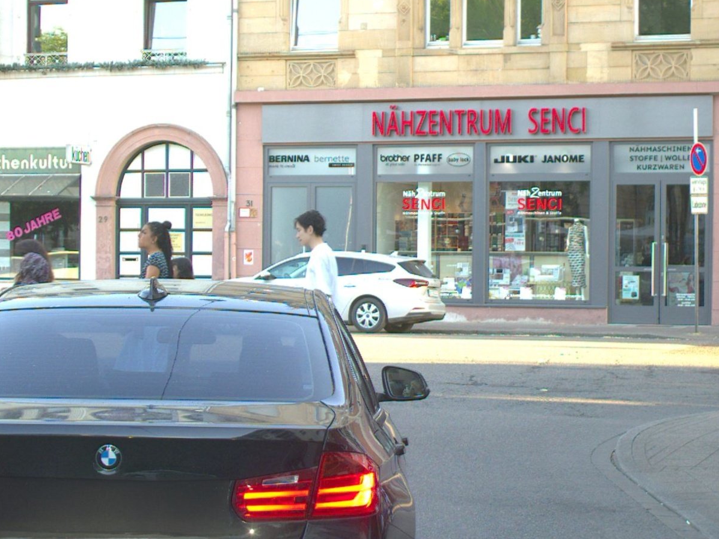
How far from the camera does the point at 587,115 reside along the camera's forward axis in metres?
39.9

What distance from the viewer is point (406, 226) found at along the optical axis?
43.0 metres

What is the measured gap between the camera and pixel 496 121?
40521 millimetres

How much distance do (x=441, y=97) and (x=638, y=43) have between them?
409cm

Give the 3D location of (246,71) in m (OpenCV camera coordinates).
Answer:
(-2.34, -4.08, 42.63)

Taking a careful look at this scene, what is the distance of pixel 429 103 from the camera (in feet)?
135

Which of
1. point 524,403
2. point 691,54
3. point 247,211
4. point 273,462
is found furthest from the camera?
point 247,211

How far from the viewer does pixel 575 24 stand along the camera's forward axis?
4004 centimetres

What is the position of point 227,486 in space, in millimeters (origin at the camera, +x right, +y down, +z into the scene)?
(-372, 610, 5820)

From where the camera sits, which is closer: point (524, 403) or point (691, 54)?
point (524, 403)

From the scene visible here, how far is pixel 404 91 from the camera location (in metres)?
41.1

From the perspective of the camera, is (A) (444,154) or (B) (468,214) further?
(B) (468,214)

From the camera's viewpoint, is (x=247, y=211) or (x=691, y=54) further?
(x=247, y=211)

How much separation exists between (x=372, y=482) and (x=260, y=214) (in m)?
36.6

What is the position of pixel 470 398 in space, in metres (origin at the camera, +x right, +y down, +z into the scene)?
(1.13, 1.30, 20.89)

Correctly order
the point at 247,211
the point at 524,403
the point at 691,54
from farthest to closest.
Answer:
the point at 247,211 > the point at 691,54 > the point at 524,403

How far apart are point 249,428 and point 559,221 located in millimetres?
37485

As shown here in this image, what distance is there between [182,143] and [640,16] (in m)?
10.1

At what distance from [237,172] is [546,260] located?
664 cm

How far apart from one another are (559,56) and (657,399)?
20.0 meters

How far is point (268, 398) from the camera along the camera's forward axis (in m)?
6.38

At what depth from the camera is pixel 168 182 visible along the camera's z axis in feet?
143

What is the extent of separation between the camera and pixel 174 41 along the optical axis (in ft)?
147
